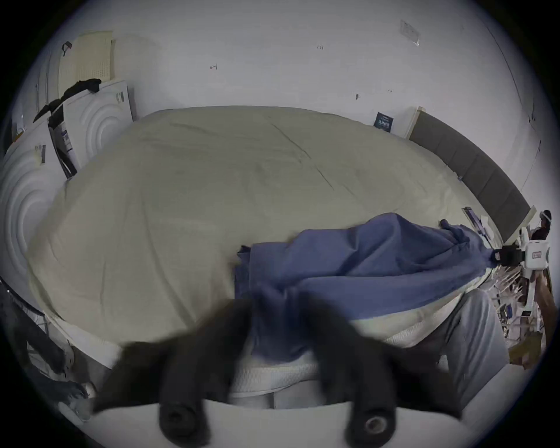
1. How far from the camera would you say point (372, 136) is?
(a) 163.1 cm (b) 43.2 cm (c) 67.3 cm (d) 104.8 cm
(c) 67.3 cm
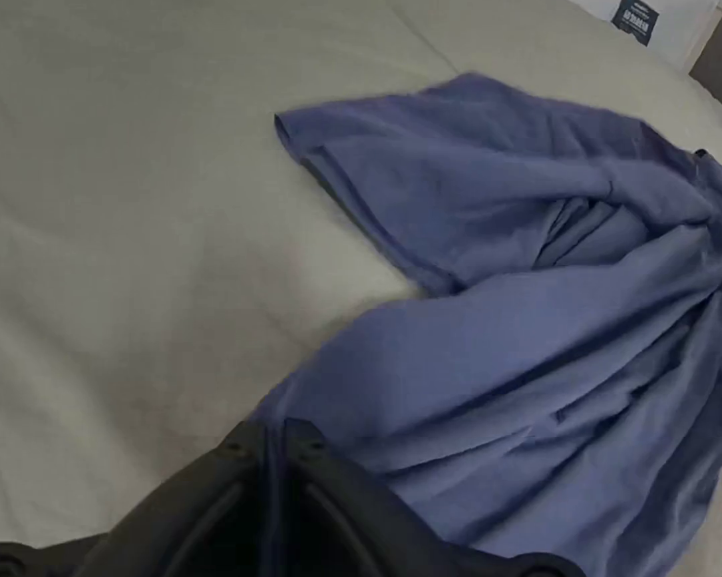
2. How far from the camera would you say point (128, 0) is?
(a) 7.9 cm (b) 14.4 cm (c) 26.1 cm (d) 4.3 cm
(c) 26.1 cm
